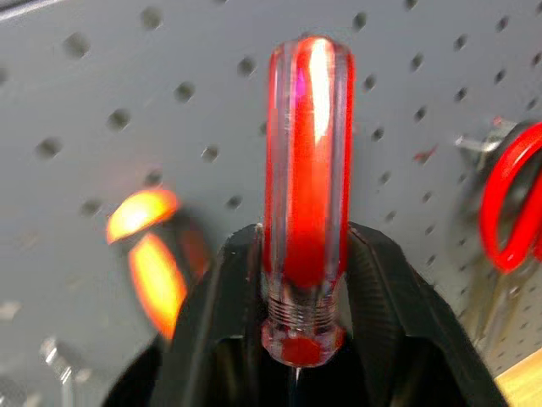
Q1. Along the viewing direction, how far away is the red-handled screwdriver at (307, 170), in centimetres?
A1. 7.9 centimetres

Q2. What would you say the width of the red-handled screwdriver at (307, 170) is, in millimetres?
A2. 22 millimetres

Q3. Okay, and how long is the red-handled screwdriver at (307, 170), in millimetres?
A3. 85 millimetres

